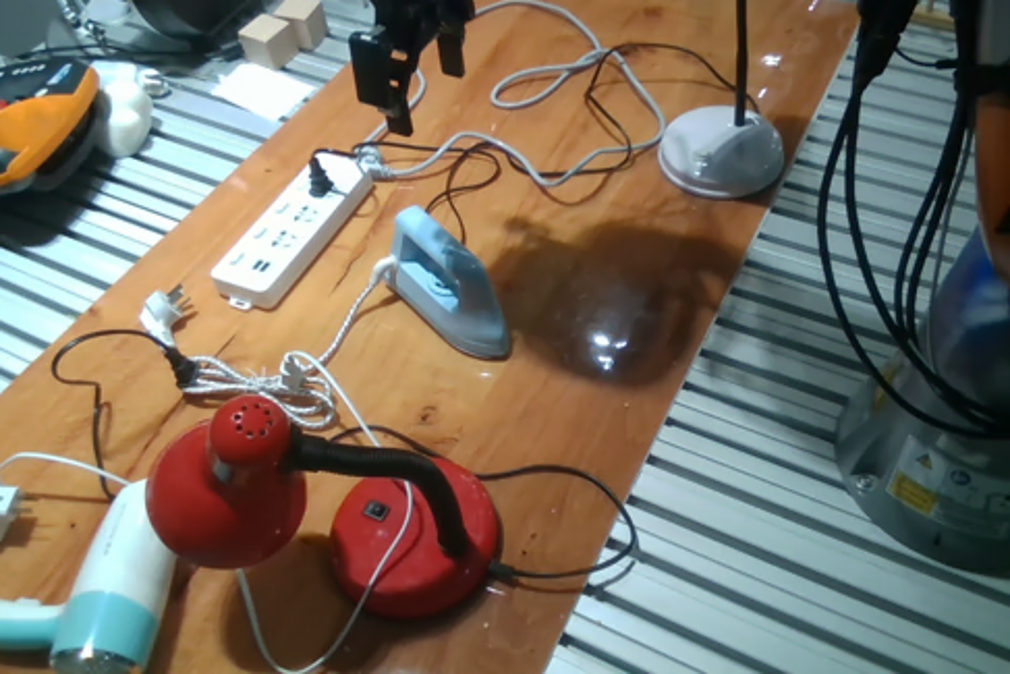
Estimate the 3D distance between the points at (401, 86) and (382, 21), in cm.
5.2
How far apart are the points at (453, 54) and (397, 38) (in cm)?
10.5
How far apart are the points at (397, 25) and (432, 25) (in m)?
0.052
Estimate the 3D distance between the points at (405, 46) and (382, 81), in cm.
4.0
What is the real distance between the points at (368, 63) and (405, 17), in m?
0.047
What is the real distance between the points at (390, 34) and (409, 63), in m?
0.029
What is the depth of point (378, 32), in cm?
73.4
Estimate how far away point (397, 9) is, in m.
0.735
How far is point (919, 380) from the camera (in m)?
0.705
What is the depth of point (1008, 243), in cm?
51.8
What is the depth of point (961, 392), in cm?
67.4
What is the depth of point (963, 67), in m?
0.526
